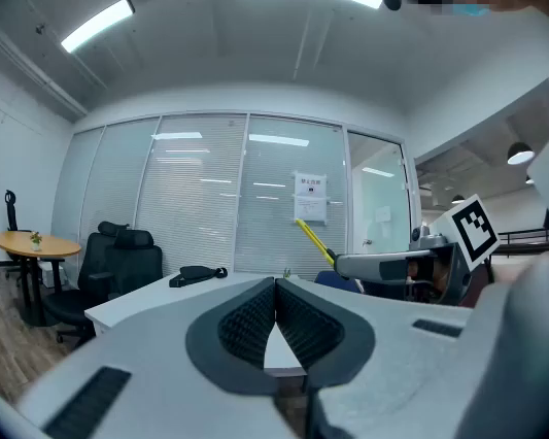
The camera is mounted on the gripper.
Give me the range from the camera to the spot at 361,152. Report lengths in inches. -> 61 inches
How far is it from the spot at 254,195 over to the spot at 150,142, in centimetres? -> 135 centimetres
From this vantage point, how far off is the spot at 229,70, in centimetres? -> 144 centimetres
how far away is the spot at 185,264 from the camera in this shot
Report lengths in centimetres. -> 129 centimetres
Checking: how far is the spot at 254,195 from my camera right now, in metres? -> 1.39 metres
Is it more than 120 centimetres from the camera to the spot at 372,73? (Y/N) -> Y
